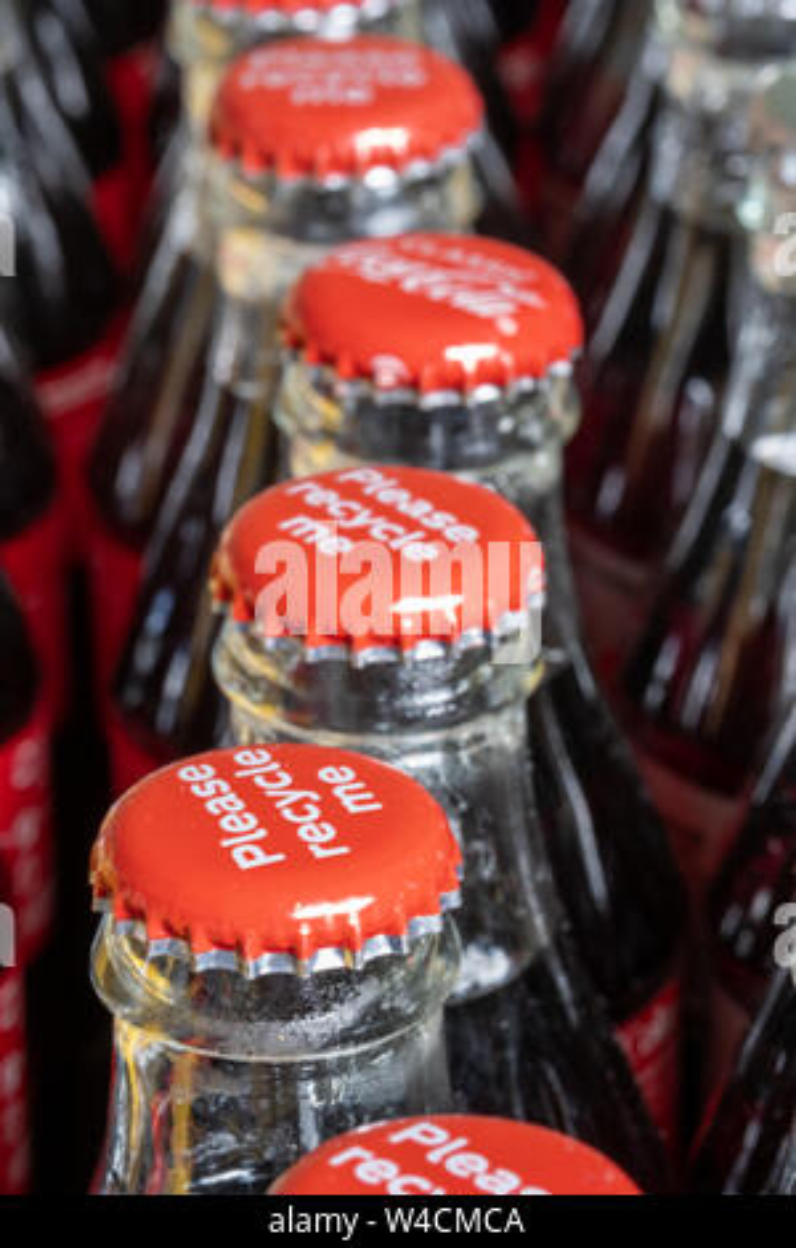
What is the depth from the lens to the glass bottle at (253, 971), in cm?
31.0
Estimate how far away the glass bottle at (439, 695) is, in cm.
34.0
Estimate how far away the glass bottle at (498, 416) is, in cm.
37.6
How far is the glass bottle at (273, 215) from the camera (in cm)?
41.7
